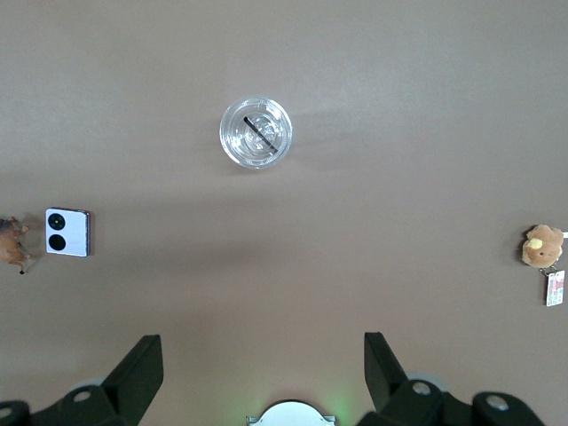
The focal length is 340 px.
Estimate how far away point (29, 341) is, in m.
0.69
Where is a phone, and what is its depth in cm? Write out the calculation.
Pixel: (67, 225)
Endpoints: (67, 209), (67, 255)
Apparent span = 255 - 209 = 46 px
Real span: about 8.8 cm
Depth = focal length * real span / apparent span = 340 * 8.8 / 46 = 65.0 cm
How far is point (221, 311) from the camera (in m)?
0.67
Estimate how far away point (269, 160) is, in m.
0.48
